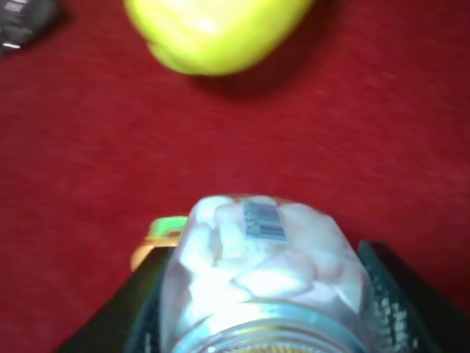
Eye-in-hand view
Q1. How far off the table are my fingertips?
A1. about 10.7 centimetres

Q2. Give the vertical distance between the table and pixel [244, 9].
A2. about 5.3 centimetres

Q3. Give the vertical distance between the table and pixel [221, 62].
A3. about 4.6 centimetres

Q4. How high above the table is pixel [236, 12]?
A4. about 5.3 centimetres

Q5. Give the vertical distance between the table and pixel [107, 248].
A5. about 0.0 centimetres

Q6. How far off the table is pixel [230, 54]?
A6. about 4.8 centimetres

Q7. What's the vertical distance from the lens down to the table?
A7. about 22.1 centimetres

